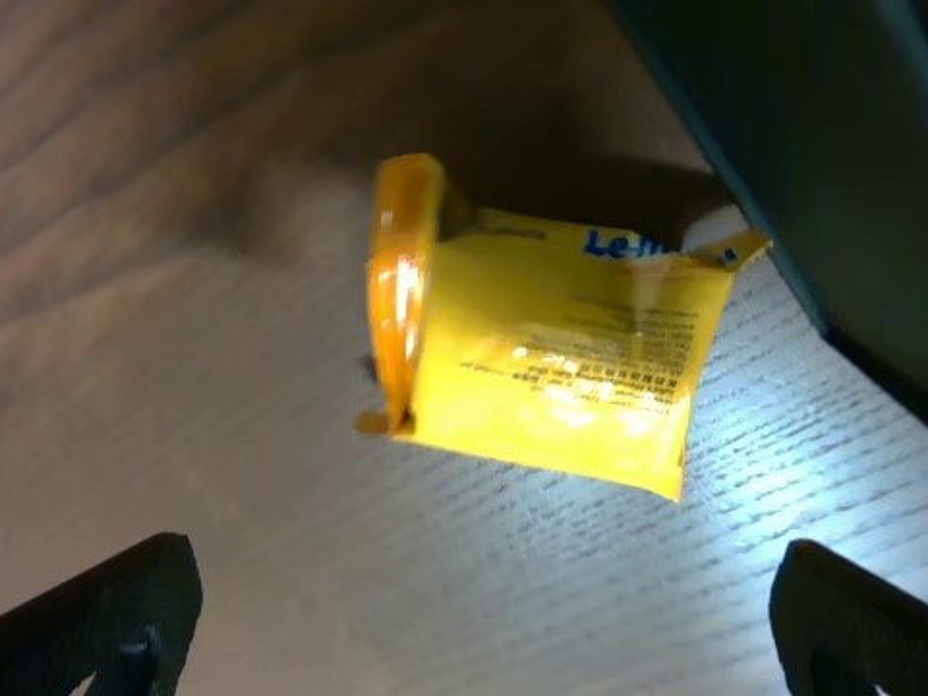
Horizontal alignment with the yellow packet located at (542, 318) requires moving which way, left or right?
right
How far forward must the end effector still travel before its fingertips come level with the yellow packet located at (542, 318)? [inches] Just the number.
1.4
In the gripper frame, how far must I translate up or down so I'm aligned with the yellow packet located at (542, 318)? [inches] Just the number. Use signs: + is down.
-1.0
